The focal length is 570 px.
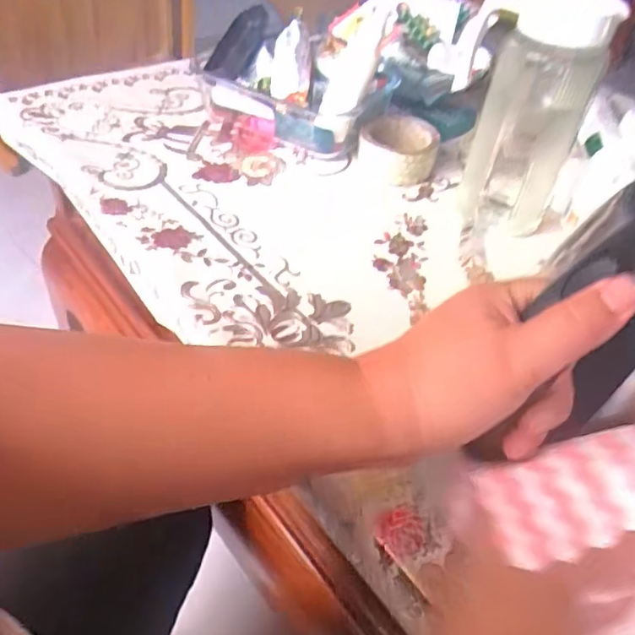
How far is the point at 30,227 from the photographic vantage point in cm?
149.8

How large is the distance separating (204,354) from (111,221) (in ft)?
1.056

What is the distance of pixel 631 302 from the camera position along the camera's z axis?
227 millimetres

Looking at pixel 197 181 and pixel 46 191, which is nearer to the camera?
pixel 197 181

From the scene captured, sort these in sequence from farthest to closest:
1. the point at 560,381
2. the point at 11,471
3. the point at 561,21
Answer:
the point at 561,21
the point at 560,381
the point at 11,471

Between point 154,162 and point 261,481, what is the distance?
0.459 meters

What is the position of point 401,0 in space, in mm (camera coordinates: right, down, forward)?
(113, -425, 766)

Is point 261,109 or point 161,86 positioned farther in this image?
point 161,86

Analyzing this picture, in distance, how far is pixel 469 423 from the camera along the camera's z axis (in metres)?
0.240

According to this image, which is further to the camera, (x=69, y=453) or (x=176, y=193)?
(x=176, y=193)

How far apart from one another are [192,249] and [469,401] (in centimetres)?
33.3

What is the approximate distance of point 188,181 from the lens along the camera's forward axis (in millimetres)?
589

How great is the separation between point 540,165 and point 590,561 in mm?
385

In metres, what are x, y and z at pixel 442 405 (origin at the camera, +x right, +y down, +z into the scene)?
(0.052, 0.037, 0.239)

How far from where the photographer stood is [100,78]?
72.2cm

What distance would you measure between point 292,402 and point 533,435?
114mm

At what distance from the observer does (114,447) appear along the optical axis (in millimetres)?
239

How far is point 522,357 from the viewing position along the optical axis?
0.232m

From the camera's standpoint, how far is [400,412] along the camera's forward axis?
241 millimetres

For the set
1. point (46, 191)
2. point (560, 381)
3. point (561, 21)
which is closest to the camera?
point (560, 381)

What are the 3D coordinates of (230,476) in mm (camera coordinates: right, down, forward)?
(-37, 69, 246)

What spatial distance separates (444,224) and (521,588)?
390mm

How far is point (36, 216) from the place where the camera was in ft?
4.891
